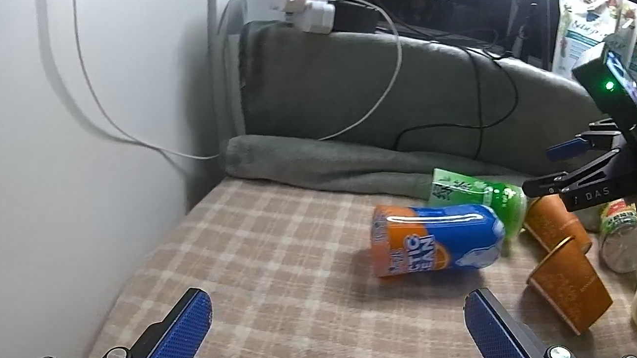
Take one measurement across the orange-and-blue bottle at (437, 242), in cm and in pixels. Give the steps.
True size ≈ 5.7 cm
Edge pixels: (437, 207), (438, 270)
Apparent size = √((438 − 437)² + (270 − 207)²) = 63 px
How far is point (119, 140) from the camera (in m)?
0.249
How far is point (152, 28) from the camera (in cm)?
24.8
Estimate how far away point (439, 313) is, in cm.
24.4
